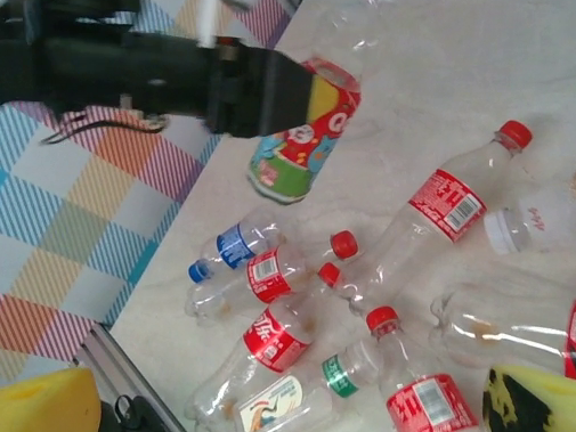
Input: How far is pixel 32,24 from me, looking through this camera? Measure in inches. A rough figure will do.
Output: 10
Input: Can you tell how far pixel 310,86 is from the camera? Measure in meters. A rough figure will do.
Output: 0.32
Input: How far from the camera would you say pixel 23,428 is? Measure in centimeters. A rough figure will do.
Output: 7
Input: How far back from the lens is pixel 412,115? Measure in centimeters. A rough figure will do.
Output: 56
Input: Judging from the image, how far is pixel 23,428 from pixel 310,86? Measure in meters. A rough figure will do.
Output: 0.29
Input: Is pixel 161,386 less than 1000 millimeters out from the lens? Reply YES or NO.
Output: YES
